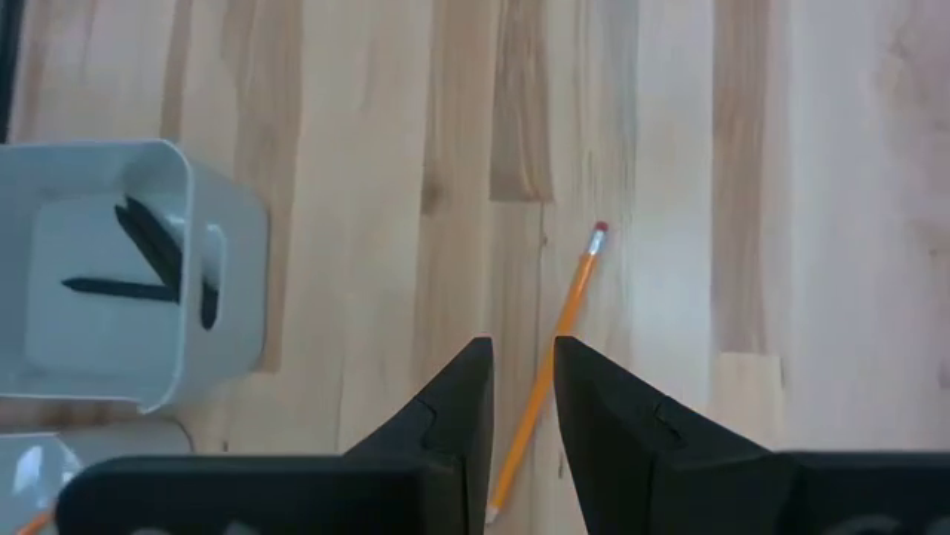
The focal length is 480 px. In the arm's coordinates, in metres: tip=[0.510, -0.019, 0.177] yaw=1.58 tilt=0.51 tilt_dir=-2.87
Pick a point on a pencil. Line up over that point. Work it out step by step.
Pencil: pixel (588, 259)
Going straight down, the gripper lands at: (539, 340)
Offset right in the image ≈ 0.030 m
Offset up in the image ≈ 0.048 m
Image right, in the arm's axes = (cos(yaw), sin(yaw)) = (cos(1.58), sin(1.58)) = (-0.009, 1.000)
Image up, in the arm's axes = (-sin(yaw), cos(yaw)) = (-1.000, -0.009)
Move = offset right × image right + offset up × image up = 0.030 × (-0.009, 1.000) + 0.048 × (-1.000, -0.009) = (-0.048, 0.030) m
New position = tip + move = (0.510, -0.019) + (-0.048, 0.030) = (0.462, 0.011) m
Length of the move = √((-0.048)² + 0.030²) = 0.057 m
Already lined up (within 0.02 m)? 0.057 ≥ 0.02, so no
